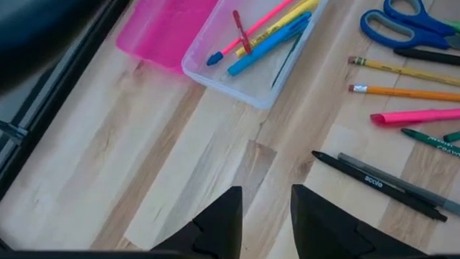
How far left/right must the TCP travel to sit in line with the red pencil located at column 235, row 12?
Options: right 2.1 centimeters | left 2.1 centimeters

left 2.1 centimeters

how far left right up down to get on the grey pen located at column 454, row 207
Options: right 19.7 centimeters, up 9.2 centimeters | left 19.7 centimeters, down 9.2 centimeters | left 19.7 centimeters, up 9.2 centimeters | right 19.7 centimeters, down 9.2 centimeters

right 19.7 centimeters, down 9.2 centimeters

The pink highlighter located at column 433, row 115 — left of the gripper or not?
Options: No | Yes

No

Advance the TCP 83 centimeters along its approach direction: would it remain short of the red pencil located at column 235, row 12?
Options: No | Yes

No

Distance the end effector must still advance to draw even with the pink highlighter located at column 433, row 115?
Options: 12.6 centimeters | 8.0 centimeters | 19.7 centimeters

19.7 centimeters

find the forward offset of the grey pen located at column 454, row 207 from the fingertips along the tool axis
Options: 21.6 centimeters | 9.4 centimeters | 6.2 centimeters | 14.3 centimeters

14.3 centimeters

